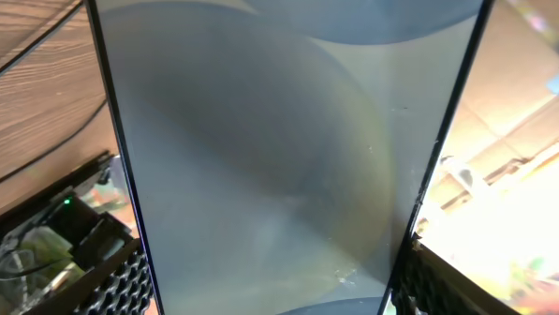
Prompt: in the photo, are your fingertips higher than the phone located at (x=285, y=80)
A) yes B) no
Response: B

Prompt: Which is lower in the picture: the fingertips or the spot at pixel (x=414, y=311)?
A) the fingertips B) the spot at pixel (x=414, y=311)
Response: B

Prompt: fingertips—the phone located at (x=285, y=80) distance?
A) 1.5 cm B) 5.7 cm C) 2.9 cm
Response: B

